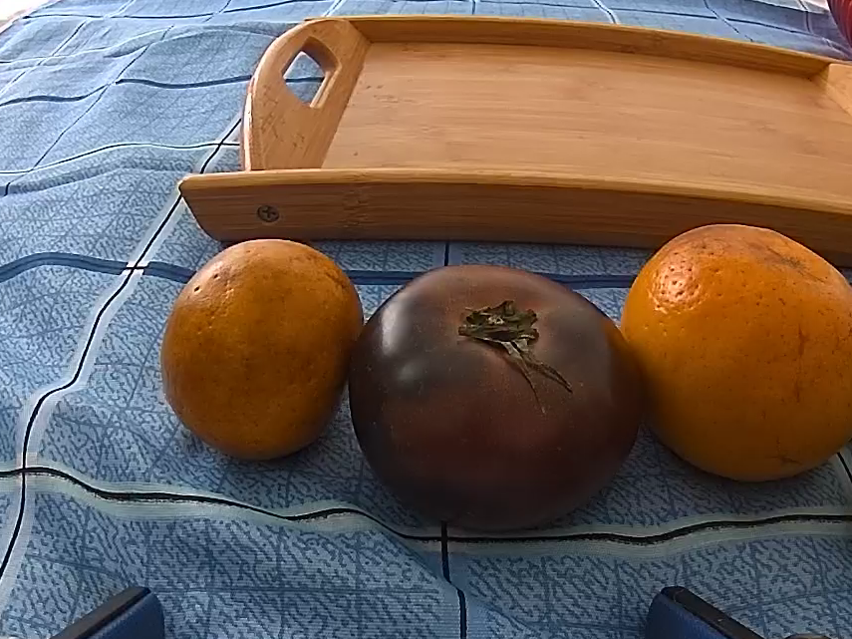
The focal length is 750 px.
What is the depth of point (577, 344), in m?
0.156
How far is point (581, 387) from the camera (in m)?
0.151
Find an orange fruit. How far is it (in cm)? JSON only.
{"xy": [748, 332], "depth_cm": 15.1}
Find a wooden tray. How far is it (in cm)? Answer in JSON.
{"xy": [438, 126], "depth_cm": 33.2}
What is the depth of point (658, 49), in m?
0.425
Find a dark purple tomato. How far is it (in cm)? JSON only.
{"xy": [493, 391], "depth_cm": 14.8}
